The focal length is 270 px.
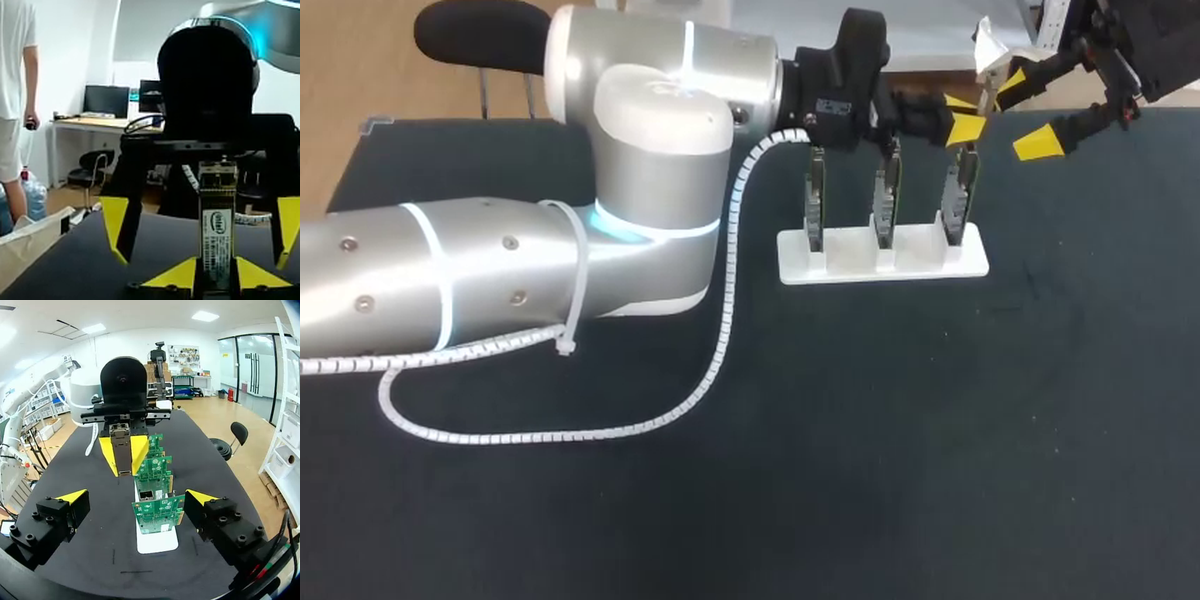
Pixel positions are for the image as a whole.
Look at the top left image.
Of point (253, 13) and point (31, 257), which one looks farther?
point (31, 257)

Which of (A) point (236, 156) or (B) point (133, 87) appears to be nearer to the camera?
(A) point (236, 156)

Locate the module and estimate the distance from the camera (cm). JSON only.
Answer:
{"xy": [217, 230], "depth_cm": 10.8}

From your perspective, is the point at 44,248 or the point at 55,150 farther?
the point at 55,150

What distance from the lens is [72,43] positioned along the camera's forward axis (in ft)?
9.280

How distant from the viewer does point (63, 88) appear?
2844 millimetres

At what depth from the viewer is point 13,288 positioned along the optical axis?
33.4cm

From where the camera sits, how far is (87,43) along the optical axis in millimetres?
3107

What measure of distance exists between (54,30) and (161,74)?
2.765 m

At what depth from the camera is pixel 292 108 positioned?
256.6 cm

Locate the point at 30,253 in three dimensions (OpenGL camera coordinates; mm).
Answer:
(-383, -305, -742)

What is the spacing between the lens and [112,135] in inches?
124.97

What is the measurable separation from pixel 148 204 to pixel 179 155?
2439 millimetres

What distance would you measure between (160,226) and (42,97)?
236.3 cm

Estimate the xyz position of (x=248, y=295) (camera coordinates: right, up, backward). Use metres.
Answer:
(0.030, -0.048, -0.076)

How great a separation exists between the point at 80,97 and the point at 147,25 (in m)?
1.145

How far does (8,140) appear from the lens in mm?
1141

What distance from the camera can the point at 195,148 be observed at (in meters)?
0.203
